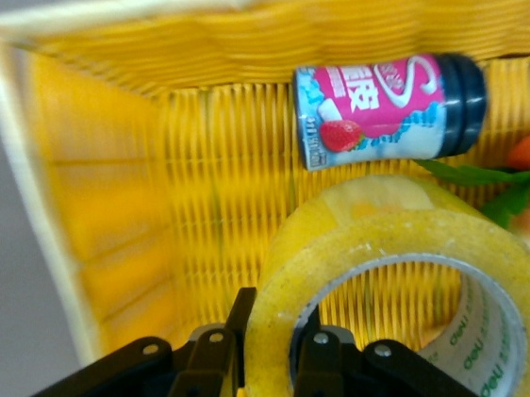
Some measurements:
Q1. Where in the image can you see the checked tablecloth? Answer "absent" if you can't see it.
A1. absent

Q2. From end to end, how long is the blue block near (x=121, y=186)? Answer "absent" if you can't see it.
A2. absent

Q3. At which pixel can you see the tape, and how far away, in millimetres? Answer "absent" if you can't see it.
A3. (x=415, y=301), 229 mm

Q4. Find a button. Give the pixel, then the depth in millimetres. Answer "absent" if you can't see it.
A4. absent

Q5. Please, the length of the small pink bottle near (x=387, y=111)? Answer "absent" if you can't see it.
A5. It's about 79 mm long.

